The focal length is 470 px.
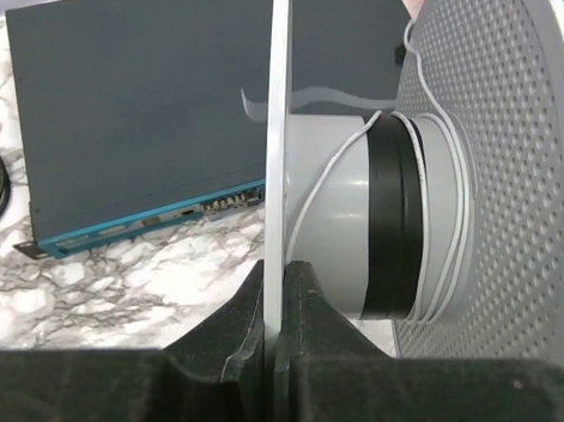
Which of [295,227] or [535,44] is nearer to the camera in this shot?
[535,44]

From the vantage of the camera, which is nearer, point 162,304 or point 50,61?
point 162,304

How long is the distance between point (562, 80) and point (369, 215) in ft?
0.22

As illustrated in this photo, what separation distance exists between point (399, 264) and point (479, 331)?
32 mm

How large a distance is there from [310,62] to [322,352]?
1.562 feet

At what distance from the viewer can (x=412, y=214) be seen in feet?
0.48

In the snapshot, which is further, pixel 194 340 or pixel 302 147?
pixel 302 147

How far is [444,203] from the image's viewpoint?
14.6cm

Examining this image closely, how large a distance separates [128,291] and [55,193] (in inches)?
4.52

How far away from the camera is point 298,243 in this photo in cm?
15.1

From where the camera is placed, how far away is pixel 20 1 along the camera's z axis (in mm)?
594

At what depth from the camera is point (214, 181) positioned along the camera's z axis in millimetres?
458

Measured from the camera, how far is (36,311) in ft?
1.48

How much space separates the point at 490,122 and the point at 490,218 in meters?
0.03

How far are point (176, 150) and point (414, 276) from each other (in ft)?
1.18

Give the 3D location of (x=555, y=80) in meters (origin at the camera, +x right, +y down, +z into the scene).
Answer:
(0.063, -0.030, 0.105)

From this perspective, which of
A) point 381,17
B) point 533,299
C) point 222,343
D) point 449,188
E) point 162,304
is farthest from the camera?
point 381,17

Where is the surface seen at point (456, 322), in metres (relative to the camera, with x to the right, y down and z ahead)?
(0.058, 0.037, 0.152)

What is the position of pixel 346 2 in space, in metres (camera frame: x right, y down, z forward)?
(0.077, -0.246, 0.551)

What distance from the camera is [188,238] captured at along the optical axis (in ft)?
1.57

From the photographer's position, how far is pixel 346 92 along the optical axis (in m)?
0.50

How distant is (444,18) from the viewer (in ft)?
0.56

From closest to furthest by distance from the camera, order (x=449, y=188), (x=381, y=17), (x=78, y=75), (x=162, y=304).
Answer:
1. (x=449, y=188)
2. (x=162, y=304)
3. (x=78, y=75)
4. (x=381, y=17)
